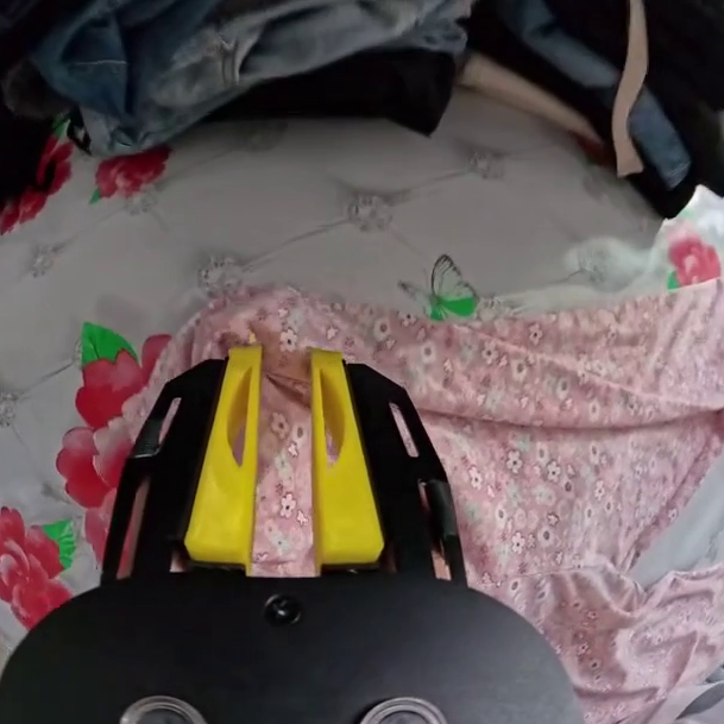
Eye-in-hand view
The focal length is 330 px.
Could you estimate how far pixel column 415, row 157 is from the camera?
~26.5 cm
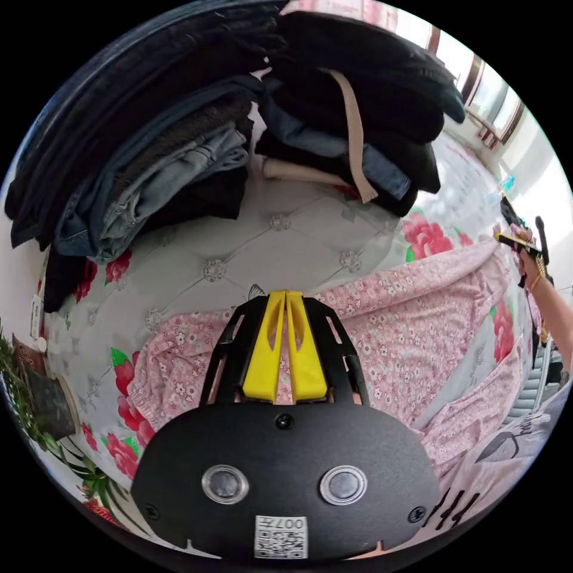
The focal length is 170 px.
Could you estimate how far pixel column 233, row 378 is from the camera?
~6.4 cm
